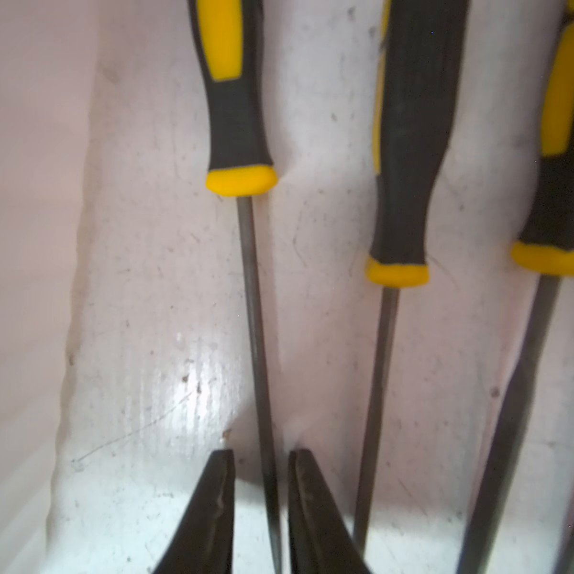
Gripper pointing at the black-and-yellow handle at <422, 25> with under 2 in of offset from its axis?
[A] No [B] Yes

[A]

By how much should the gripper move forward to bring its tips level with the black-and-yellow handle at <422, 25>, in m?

0.013 m

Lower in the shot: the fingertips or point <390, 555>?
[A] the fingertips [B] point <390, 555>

[B]

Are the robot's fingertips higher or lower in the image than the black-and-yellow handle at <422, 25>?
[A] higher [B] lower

[B]

